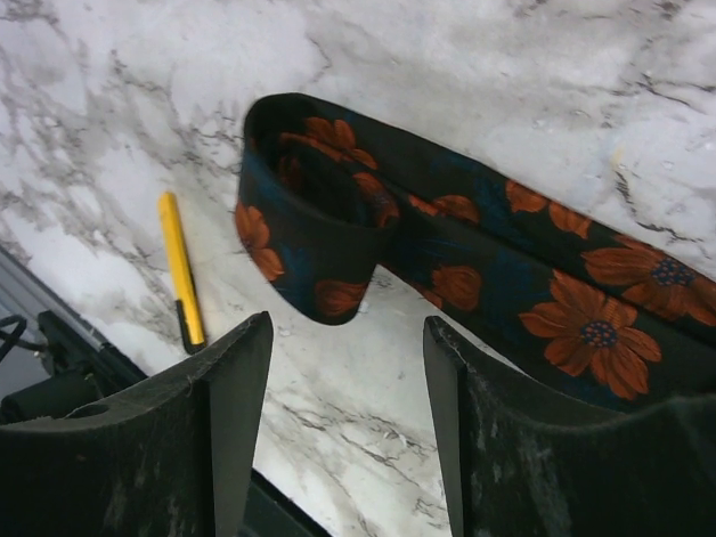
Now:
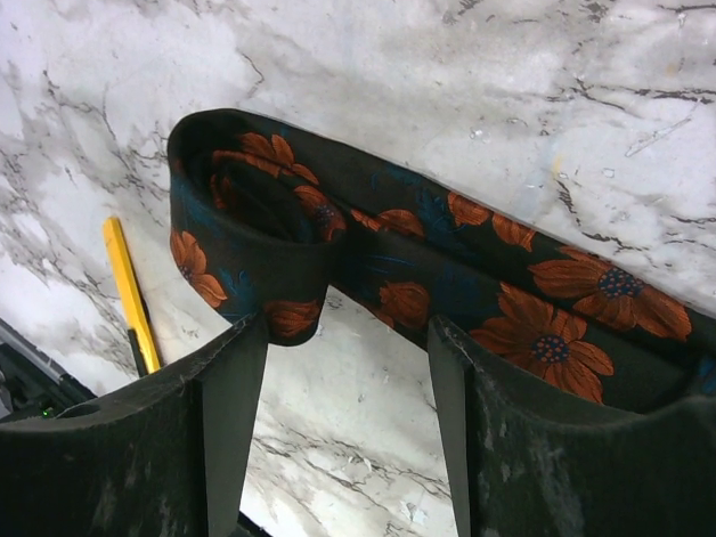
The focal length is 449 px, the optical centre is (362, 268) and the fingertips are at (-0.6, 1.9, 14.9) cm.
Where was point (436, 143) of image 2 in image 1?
[497, 131]
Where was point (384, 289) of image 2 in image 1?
[437, 271]
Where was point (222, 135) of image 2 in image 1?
[290, 118]
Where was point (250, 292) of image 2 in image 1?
[305, 269]
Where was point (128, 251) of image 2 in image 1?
[180, 225]
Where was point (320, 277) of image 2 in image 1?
[371, 260]
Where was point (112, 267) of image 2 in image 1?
[163, 240]
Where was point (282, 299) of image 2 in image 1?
[333, 279]
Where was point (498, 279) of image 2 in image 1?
[551, 266]
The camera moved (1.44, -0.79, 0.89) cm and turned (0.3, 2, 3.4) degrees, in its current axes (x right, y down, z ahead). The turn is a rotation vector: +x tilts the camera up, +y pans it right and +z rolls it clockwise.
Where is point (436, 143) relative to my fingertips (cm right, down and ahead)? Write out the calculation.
In image 1: (497, 131)
Lens distortion: small
Without the rotation = (497, 131) rotated by (-0.3, -2, -3.4) degrees = (472, 128)
Disparity in x = 472 - 436 = 36 px
Pixels from centre = 472 - 362 = 110 px
Depth = (focal length × move right - pixels from centre × move ahead) / disparity = (449 × 1.44 - 110 × 0.89) / 36 = (646.56 - 97.9) / 36 = 548.66 / 36 = 15.2 cm
Right of the camera = (x - centre x) × depth / focal length = (436 - 362) × 15.2 / 449 = 2.5 cm
Down from the camera = (y - centre y) × depth / focal length = (143 - 268) × 15.2 / 449 = -4.2 cm
Offset = (right, down, depth) - fingertips = (2.5, -4.2, 15.2) - (-0.6, 1.9, 14.9) = (3.1, -6.1, 0.3) cm
Between the fingers? no
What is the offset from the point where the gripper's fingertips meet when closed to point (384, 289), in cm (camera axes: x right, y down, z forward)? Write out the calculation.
In image 1: (437, 271)
Lens distortion: small
Without the rotation = (437, 271) rotated by (-0.3, -2, -3.4) degrees = (421, 269)
Disparity in x = 421 - 384 = 37 px
Pixels from centre = 421 - 362 = 59 px
Depth = (focal length × move right - pixels from centre × move ahead) / disparity = (449 × 1.44 - 59 × 0.89) / 37 = (646.56 - 52.51) / 37 = 594.05 / 37 = 16.1 cm
Right of the camera = (x - centre x) × depth / focal length = (384 - 362) × 16.1 / 449 = 0.8 cm
Down from the camera = (y - centre y) × depth / focal length = (289 - 268) × 16.1 / 449 = 0.8 cm
Offset = (right, down, depth) - fingertips = (0.8, 0.8, 16.1) - (-0.6, 1.9, 14.9) = (1.4, -1.1, 1.2) cm
Between the fingers? no
